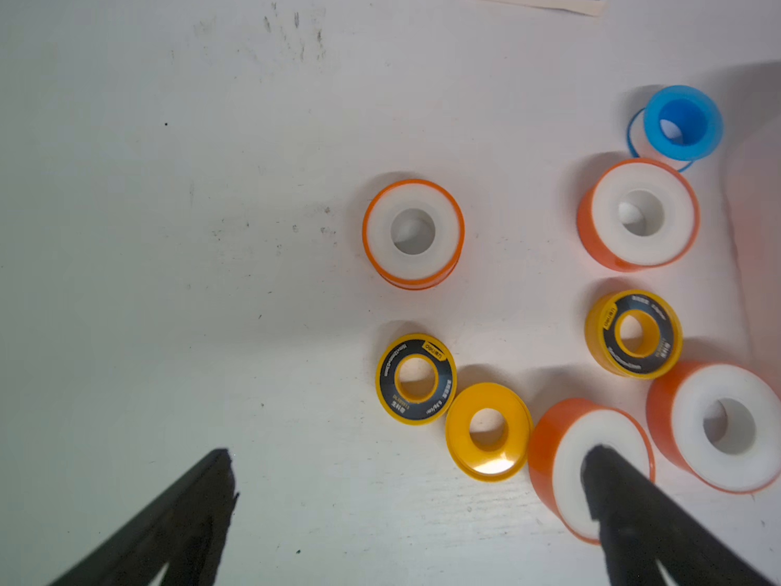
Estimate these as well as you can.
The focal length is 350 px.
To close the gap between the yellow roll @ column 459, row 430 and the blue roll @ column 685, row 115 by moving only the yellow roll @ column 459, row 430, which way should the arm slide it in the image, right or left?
right
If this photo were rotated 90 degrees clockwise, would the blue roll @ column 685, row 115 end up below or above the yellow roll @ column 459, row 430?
below
